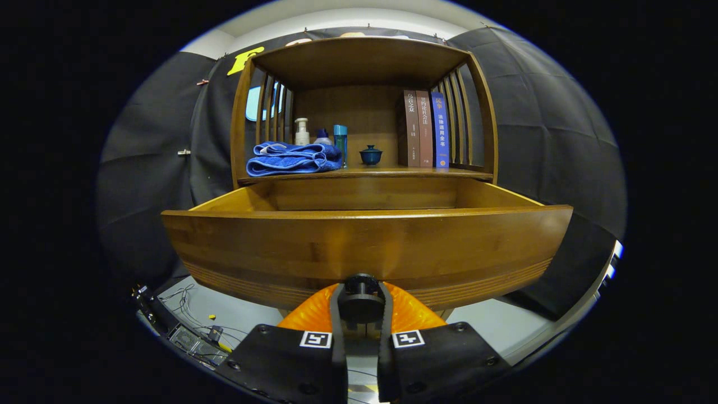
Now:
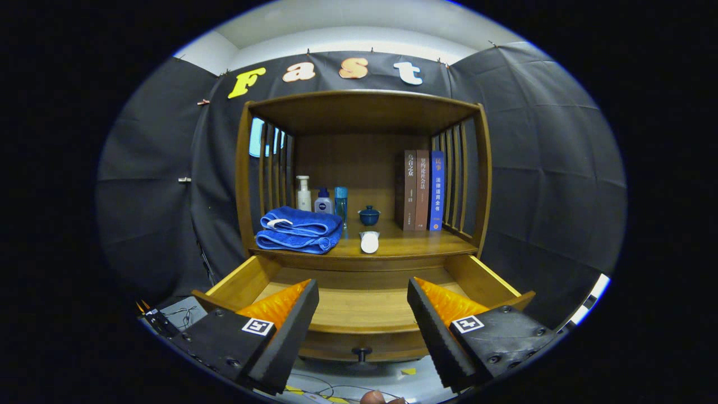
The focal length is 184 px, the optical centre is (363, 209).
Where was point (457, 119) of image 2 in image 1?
[452, 65]
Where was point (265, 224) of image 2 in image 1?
[257, 152]
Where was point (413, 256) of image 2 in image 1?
[421, 174]
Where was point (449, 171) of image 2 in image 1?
[451, 114]
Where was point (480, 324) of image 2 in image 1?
on the gripper
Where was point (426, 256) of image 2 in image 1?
[434, 175]
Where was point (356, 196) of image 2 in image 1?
[357, 140]
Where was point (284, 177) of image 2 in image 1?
[282, 123]
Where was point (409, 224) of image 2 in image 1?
[414, 159]
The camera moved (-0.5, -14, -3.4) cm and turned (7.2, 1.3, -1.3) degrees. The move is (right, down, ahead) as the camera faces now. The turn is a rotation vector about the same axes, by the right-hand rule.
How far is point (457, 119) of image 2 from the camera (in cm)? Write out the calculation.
Same point in image 1: (452, 65)
Lens distortion: too large to triangulate
Estimated depth ≈ 39.8 cm
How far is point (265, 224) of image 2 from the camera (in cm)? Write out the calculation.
Same point in image 1: (257, 152)
Lens distortion: too large to triangulate
Estimated depth ≈ 37.0 cm
